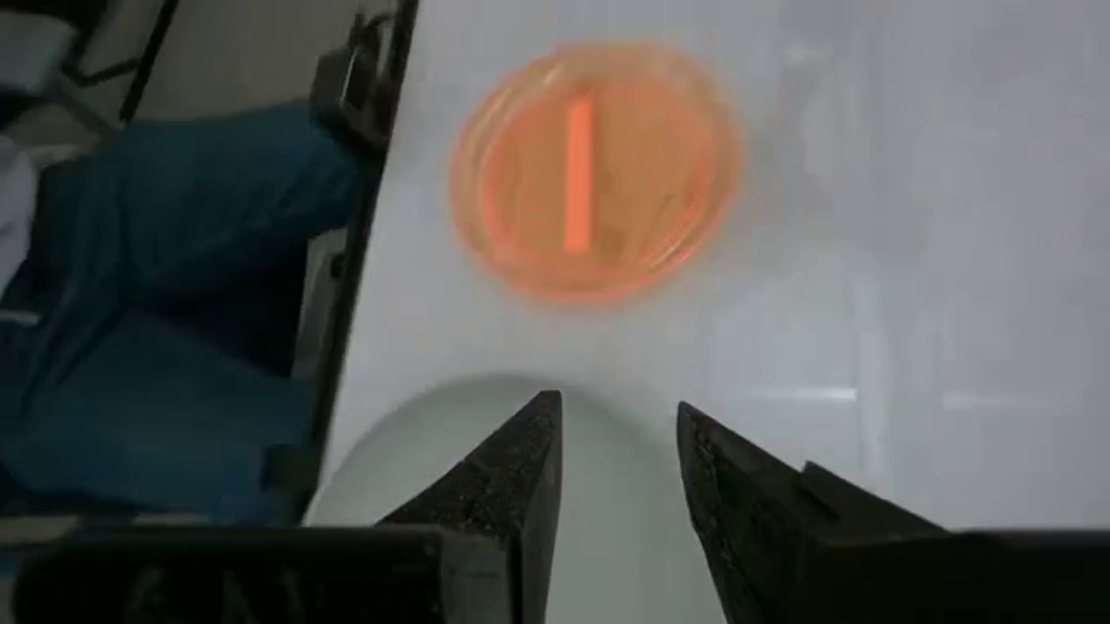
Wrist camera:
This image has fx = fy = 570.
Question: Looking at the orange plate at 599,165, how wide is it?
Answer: ~6.1 inches

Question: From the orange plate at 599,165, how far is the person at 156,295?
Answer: ~15.6 inches

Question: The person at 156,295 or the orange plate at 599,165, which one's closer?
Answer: the orange plate

